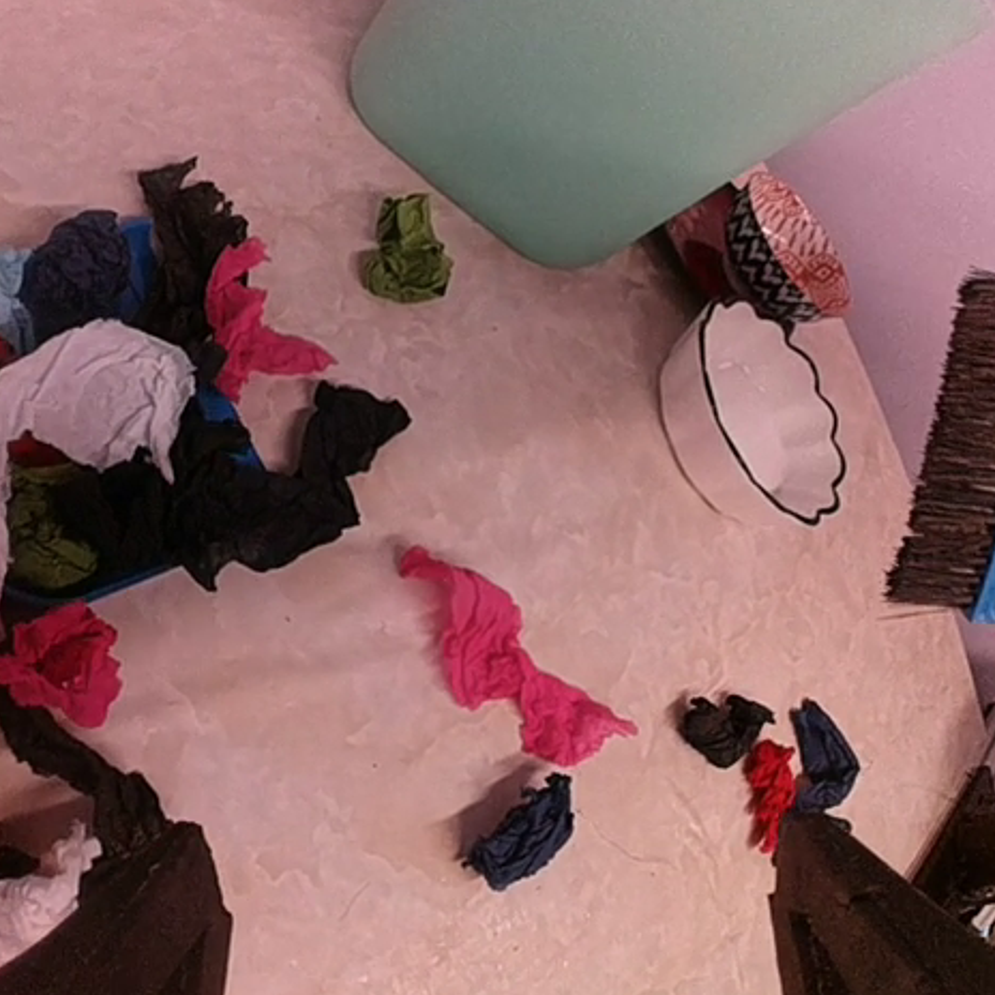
Left or right: which way must the jaws travel to line up with the white scalloped bowl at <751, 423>? Answer in a sentence.
=> The side of the gripper that the white scalloped bowl is on is the right.
I need the approach-axis distance from the fingertips to the white scalloped bowl. Answer in a sentence.
=> Depth-wise, along the approach, the white scalloped bowl lies in front of the fingers by 365 mm.
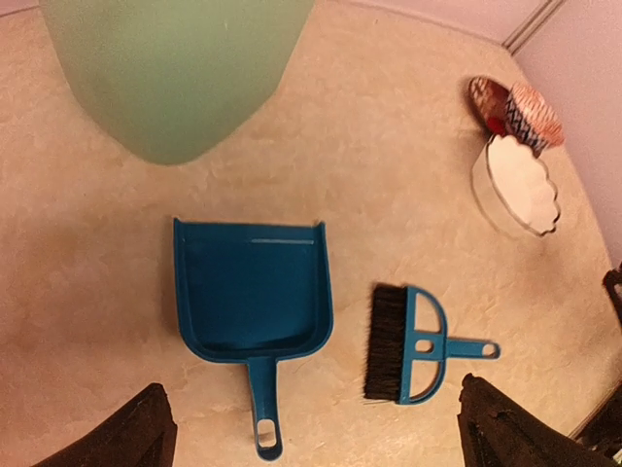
Left or right: which way must the jaws travel to line up with the pan at <254, 284>? Answer in a sentence.
=> The side of the gripper that the pan at <254, 284> is on is the left.
I need the approach-axis distance from the fingertips to the pan at <254, 284>. Answer in a sentence.
=> Depth-wise, along the approach, the pan at <254, 284> lies in front of the fingers by 161 mm.
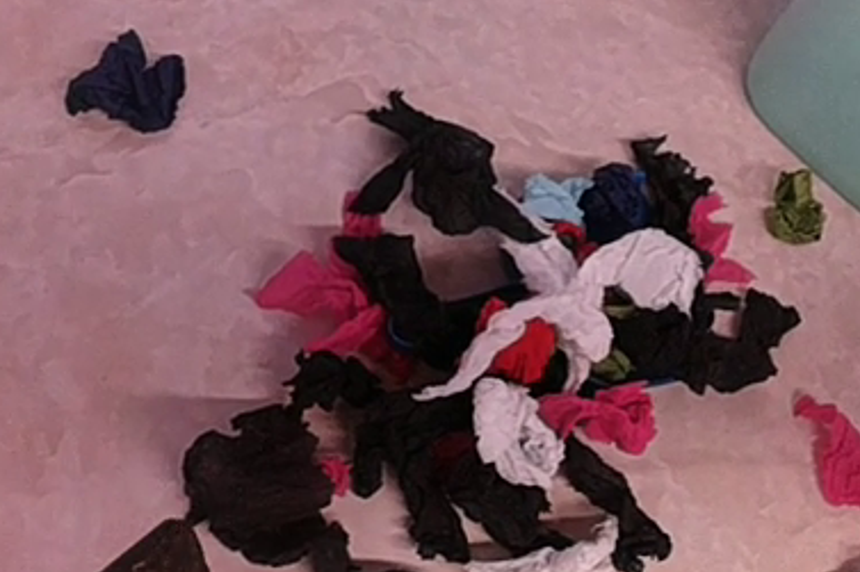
Left or right: which way must the jaws travel to line up with the pink strip at <842, 454>? Answer in a sentence.
=> The side of the gripper that the pink strip at <842, 454> is on is the right.
I need the approach-axis distance from the fingertips to the pink strip at <842, 454>. Answer in a sentence.
=> Depth-wise, along the approach, the pink strip at <842, 454> lies in front of the fingers by 237 mm.
